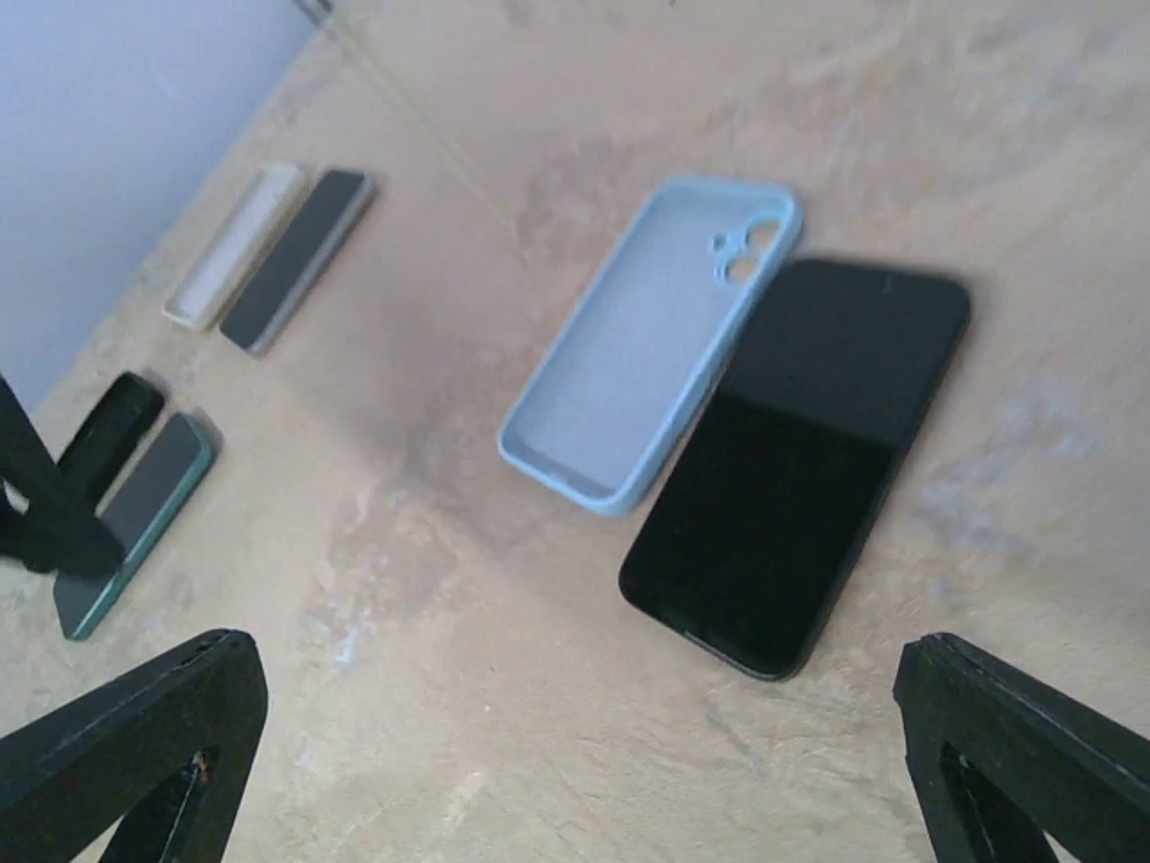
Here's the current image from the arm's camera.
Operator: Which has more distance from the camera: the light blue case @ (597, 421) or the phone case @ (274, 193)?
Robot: The phone case
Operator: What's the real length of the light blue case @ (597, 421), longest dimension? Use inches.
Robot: 6.1 in
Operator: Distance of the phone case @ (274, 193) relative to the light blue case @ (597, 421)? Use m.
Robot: 0.414 m
